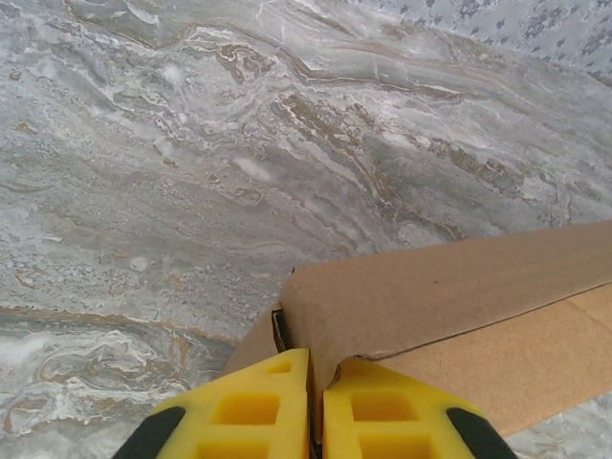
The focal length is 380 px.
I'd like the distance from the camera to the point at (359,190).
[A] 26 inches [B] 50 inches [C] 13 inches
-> C
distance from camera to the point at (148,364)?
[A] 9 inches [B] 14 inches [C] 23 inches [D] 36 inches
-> A
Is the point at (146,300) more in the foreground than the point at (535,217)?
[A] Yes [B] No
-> A
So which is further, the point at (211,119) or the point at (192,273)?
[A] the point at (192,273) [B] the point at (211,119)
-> B
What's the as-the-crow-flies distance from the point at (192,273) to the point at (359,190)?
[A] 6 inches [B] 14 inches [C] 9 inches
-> A
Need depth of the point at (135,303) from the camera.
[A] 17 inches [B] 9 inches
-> B
